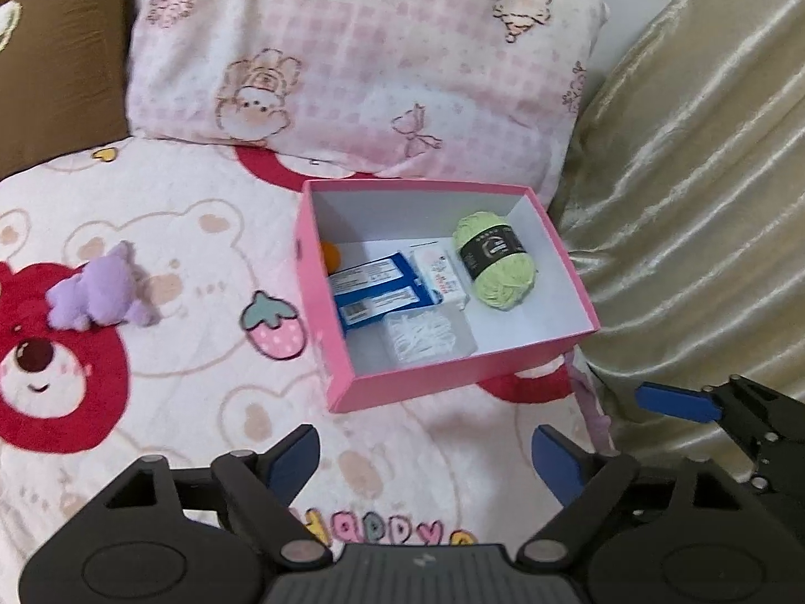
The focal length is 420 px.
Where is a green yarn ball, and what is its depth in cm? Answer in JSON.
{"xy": [500, 267], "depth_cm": 46.9}
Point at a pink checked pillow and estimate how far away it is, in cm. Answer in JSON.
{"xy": [362, 87], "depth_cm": 44.6}
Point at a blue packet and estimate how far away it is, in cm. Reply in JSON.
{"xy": [381, 298], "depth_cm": 44.1}
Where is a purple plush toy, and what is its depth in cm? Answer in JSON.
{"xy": [98, 295], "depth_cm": 31.0}
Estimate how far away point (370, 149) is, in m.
0.503
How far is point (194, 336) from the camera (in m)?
0.369
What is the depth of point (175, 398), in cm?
33.7
